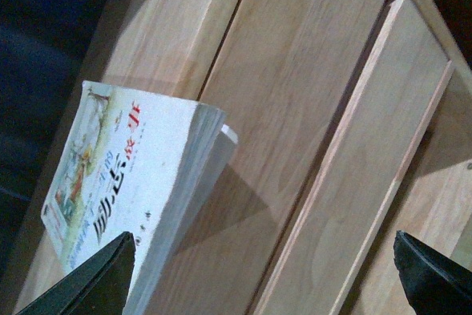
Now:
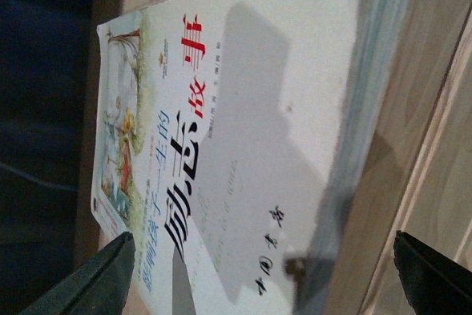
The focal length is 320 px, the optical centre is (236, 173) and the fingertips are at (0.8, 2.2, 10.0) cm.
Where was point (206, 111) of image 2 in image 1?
[131, 157]
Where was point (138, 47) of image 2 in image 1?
[105, 107]
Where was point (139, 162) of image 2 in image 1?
[87, 181]
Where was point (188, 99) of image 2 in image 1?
[124, 148]
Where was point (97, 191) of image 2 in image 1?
[50, 200]
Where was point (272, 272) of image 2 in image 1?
[140, 243]
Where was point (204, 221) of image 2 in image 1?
[116, 219]
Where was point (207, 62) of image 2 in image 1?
[137, 131]
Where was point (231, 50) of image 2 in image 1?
[149, 129]
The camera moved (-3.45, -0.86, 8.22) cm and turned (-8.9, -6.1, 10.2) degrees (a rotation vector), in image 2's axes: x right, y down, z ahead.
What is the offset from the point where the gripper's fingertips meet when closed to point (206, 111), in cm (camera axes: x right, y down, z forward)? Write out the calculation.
Same point in image 1: (131, 157)
Lens distortion: small
With the camera's turn undone = (131, 157) rotated by (8.9, 6.1, -10.2) degrees = (161, 124)
Shift in x = 161 − 206 = -45 px
Pixels from centre = 161 − 236 = -75 px
Depth = (focal length × move right − pixels from centre × move ahead) / shift = (320 × (-3.45) − (-75) × 8.22) / (-45) = (-1104 − (-616.5)) / (-45) = -487.5 / (-45) = 10.8 cm
Right of the camera = (x − centre x) × depth / focal length = (206 − 236) × 10.8 / 320 = -1.0 cm
Down from the camera = (y − centre y) × depth / focal length = (111 − 173) × 10.8 / 320 = -2.1 cm
Offset = (right, down, depth) − fingertips = (-1.0, -2.1, 10.8) − (0.8, 2.2, 10.0) = (-1.8, -4.3, 0.8) cm
Between the fingers? no
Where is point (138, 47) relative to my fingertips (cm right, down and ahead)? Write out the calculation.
Same point in image 1: (105, 107)
Lens distortion: small
With the camera's turn undone = (105, 107) rotated by (8.9, 6.1, -10.2) degrees = (125, 79)
Shift in y = 79 − 47 = 32 px
Pixels from centre = 79 − 173 = -94 px
Depth = (focal length × move down − pixels from centre × move ahead) / shift = (320 × (-0.86) − (-94) × 8.22) / 32 = (-275.2 − (-772.68)) / 32 = 497.48 / 32 = 15.5 cm
Right of the camera = (x − centre x) × depth / focal length = (138 − 236) × 15.5 / 320 = -4.7 cm
Down from the camera = (y − centre y) × depth / focal length = (47 − 173) × 15.5 / 320 = -6.1 cm
Offset = (right, down, depth) − fingertips = (-4.7, -6.1, 15.5) − (0.8, 2.2, 10.0) = (-5.5, -8.3, 5.5) cm
Between the fingers? no
